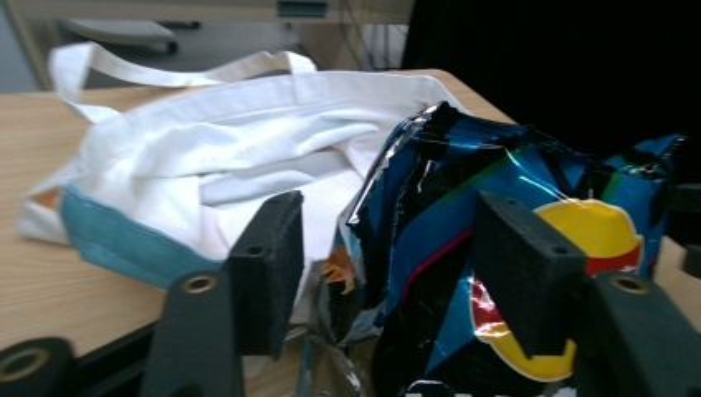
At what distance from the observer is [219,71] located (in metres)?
0.464

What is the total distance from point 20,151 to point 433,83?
14.89 inches

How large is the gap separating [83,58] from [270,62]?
185mm

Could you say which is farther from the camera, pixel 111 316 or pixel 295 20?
pixel 295 20

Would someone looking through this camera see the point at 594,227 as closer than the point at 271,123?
Yes

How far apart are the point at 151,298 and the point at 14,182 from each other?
0.170 m

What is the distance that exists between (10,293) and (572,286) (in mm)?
316

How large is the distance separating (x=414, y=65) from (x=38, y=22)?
1337 mm

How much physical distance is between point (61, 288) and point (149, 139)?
0.121 m

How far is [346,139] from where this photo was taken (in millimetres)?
361

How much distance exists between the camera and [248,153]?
33.3 centimetres

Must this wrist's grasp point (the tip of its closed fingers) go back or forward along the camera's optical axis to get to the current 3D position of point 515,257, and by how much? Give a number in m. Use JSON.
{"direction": "back", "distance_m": 0.032}

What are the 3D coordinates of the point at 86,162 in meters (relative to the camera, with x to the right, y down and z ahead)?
(-0.159, -0.022, 0.214)

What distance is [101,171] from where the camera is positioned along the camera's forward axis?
0.239 metres

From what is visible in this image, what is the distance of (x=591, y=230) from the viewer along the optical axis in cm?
11.9

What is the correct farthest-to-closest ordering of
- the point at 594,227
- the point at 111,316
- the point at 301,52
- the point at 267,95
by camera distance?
the point at 301,52 > the point at 267,95 > the point at 111,316 > the point at 594,227

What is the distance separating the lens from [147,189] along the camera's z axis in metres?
0.276

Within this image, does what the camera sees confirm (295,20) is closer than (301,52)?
Yes

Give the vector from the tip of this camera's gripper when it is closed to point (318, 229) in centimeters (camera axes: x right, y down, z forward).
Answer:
(-3.8, 1.9, 20.2)

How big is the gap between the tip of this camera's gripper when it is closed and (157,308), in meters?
0.205

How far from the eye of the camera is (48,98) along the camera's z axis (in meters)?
0.382

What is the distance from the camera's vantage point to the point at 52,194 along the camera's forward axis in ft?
0.826

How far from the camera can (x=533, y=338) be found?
0.247 feet

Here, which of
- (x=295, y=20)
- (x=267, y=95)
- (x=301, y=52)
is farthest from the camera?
(x=301, y=52)

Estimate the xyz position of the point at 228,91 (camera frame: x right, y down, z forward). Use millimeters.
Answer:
(-111, -98, 327)

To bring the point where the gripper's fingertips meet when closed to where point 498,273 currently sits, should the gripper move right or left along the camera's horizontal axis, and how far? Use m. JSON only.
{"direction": "right", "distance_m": 0.027}

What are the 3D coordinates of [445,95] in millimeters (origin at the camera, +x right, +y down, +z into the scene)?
(83, -91, 314)
